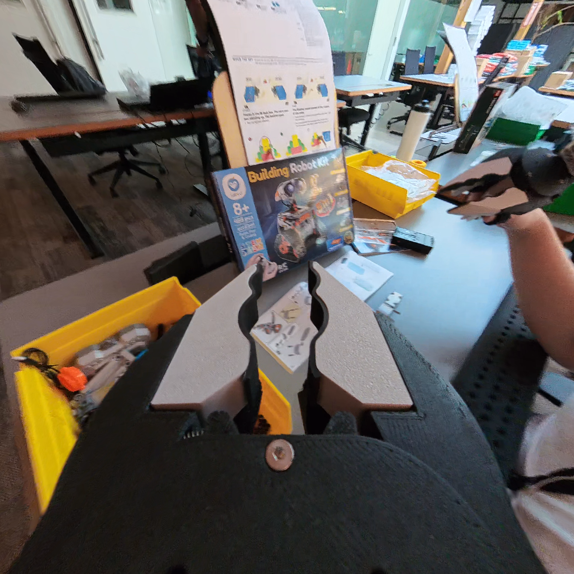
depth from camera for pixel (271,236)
Approximately 49.9 centimetres

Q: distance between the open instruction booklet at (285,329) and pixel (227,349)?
Approximately 38.9 centimetres

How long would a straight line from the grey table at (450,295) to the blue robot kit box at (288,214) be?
Approximately 41.4 centimetres

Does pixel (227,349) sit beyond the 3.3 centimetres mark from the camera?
Yes

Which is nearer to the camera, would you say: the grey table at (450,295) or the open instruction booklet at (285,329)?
The open instruction booklet

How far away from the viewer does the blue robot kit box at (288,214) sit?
Approximately 50.9 centimetres

